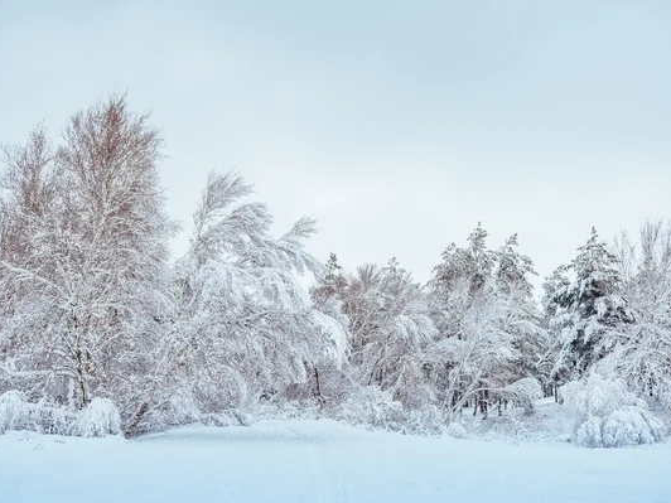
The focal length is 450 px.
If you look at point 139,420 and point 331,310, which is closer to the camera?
point 139,420

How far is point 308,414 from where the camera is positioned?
20532mm

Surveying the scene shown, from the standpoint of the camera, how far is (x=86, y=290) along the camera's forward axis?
10.1 meters

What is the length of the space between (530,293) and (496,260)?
11.6ft

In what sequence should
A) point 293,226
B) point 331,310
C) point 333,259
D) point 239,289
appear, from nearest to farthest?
point 239,289
point 293,226
point 331,310
point 333,259

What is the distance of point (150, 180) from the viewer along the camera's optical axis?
11562mm

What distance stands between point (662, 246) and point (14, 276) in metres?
22.5

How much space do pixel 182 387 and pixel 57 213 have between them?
5285 millimetres

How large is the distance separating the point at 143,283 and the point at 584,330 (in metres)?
21.0

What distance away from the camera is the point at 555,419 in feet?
83.8

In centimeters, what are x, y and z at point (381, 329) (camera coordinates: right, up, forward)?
(251, -428, 2439)

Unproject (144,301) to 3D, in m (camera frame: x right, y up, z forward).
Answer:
(-4.84, -1.28, 11.22)

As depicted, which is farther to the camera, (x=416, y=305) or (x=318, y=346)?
(x=416, y=305)

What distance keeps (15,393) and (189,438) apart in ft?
12.5

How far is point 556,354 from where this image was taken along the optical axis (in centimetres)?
2706

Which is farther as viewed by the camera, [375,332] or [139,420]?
[375,332]

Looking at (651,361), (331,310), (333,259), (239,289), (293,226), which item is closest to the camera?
(239,289)

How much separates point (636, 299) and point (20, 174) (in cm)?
2271

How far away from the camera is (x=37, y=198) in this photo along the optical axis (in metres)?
11.3

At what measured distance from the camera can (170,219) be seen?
12.8 m

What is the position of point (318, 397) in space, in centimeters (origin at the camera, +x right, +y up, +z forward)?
(-89, -754, 2296)

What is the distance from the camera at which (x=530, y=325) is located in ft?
70.4

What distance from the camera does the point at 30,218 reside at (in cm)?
997
